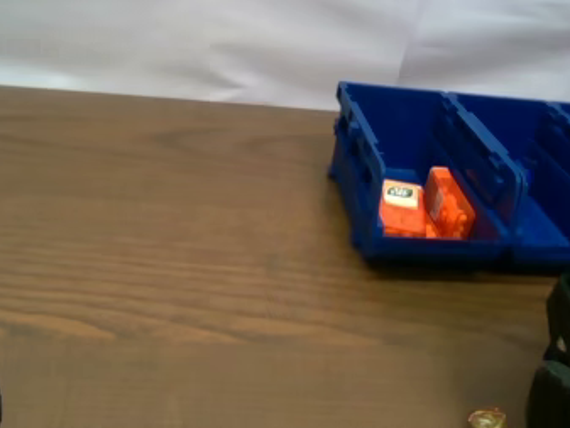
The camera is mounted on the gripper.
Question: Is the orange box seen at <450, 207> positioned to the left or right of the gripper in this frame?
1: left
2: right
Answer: 2

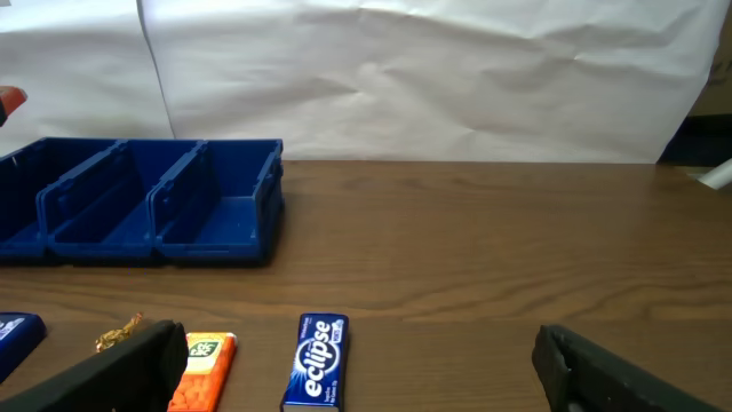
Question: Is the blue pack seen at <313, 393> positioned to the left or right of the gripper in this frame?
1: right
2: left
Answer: 2

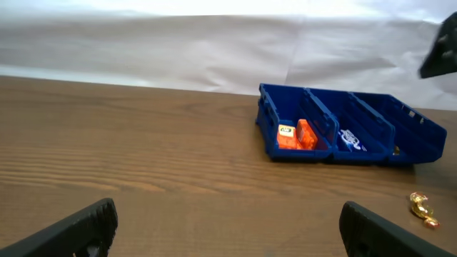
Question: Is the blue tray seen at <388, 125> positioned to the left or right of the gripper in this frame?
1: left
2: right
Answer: 2

